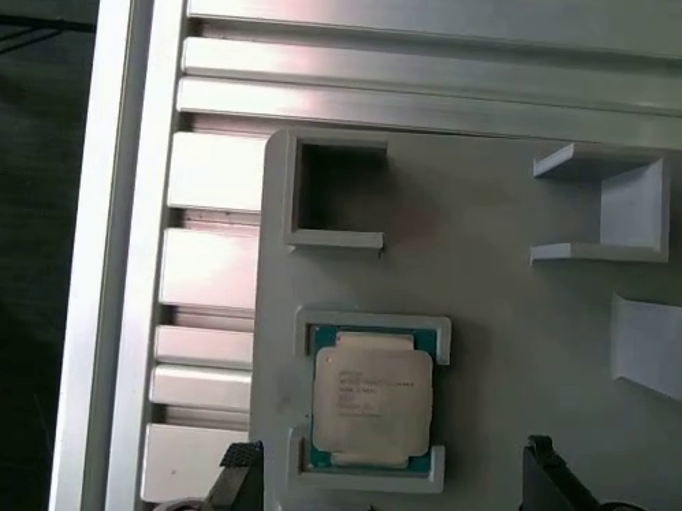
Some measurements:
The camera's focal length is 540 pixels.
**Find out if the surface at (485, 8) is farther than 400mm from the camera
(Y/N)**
N

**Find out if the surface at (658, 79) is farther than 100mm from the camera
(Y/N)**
Y

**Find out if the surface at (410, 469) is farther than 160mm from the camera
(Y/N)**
Y

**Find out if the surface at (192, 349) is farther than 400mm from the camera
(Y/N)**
N

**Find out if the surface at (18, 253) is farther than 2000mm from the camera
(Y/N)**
N

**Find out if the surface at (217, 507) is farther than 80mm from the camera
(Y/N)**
Y

